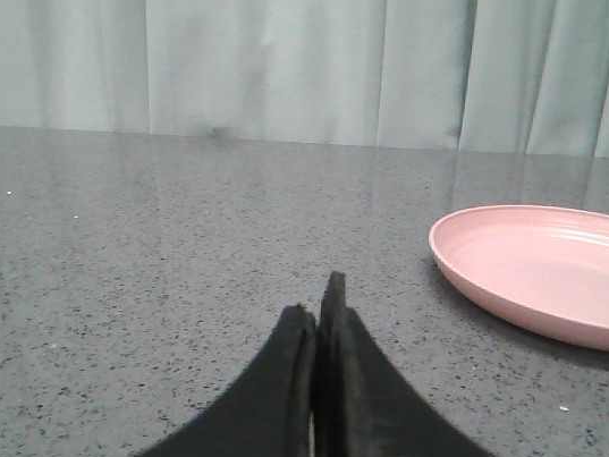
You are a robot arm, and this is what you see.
* **more distant of the surface at (26, 225) / the surface at (535, 330):** surface at (26, 225)
* **the surface at (426, 16) z distance from camera (cm):** 70.7
* **the surface at (471, 380) distance from lens (cm):** 27.5
* **camera-to-surface at (437, 15) distance (cm):** 70.7
* **the surface at (437, 307) depth (cm):** 34.3
* **the surface at (145, 34) depth (from camera) (cm):** 74.5
* **distance from the surface at (26, 225) to the surface at (471, 380) (cm):** 36.1
* **range the surface at (426, 16) to the surface at (437, 15) (cm):** 1.3
